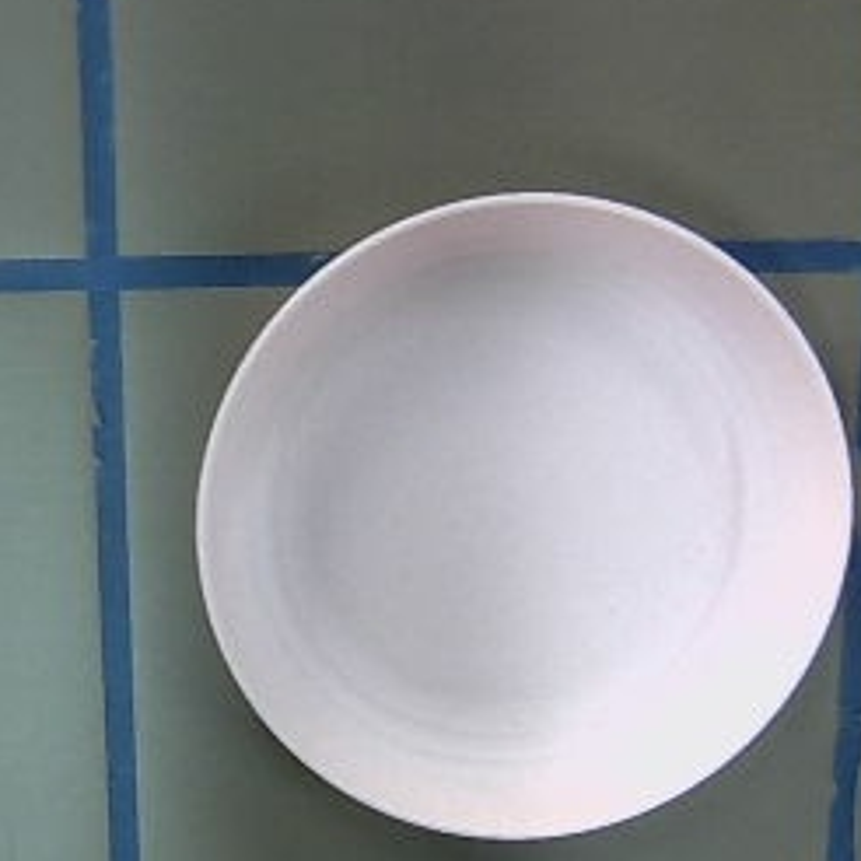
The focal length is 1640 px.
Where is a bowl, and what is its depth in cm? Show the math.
Location: (530, 474)
Edges: (291, 749), (759, 282)
Apparent size = sqrt((759 - 291)**2 + (749 - 282)**2) = 661 px
Real size ~ 19.5 cm
Depth = focal length * real size / apparent size = 1640 * 19.5 / 661 = 48.4 cm
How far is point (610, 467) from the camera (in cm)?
50.8
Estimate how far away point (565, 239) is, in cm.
47.8
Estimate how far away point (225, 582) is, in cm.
49.4
